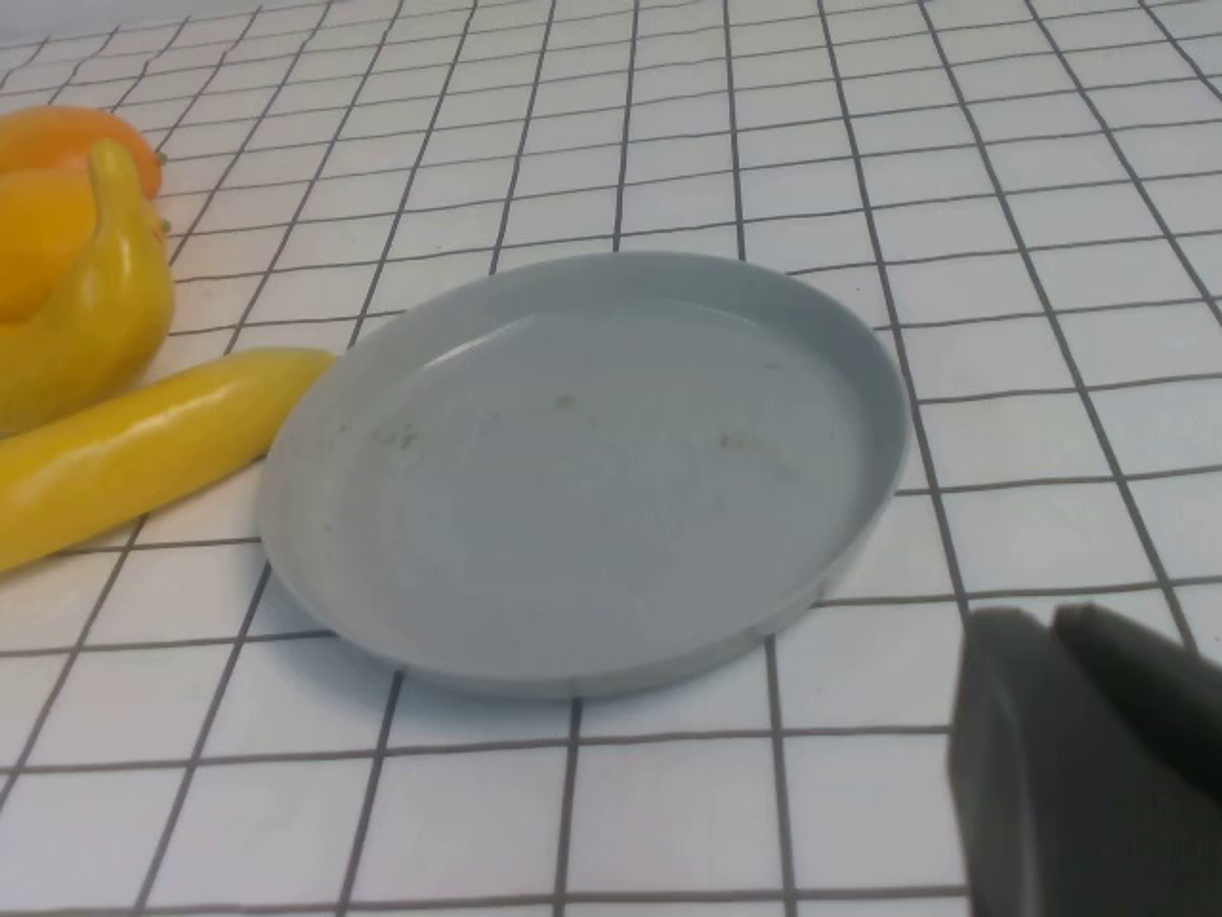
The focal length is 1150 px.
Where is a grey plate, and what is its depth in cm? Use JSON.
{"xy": [592, 469], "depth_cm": 35.8}
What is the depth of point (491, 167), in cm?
54.4
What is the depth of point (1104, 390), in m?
0.355
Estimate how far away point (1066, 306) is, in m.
0.390
